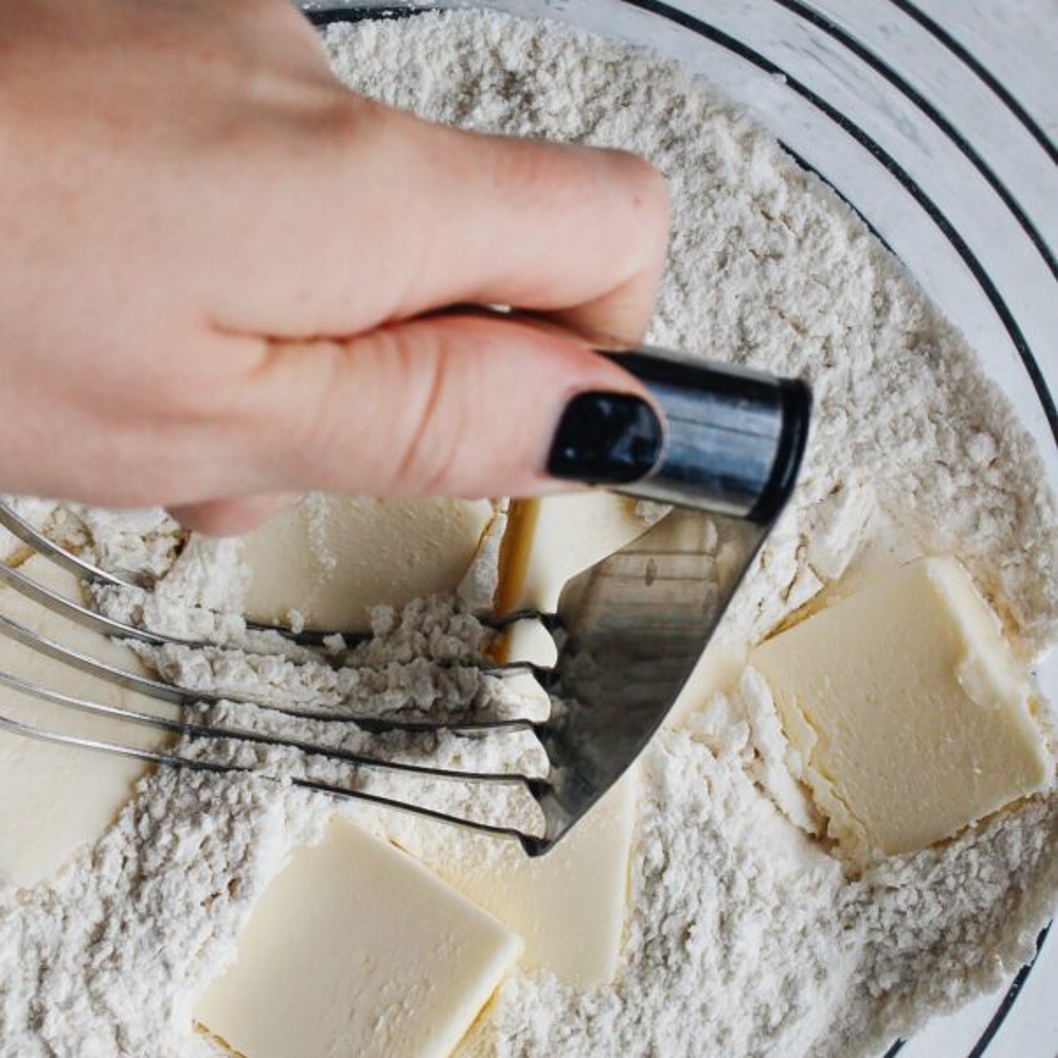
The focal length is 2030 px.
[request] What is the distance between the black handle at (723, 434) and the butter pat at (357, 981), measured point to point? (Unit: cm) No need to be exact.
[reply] 12 cm
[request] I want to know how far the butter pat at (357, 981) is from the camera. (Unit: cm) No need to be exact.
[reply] 32 cm
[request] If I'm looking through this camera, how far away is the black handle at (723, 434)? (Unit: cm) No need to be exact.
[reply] 24 cm
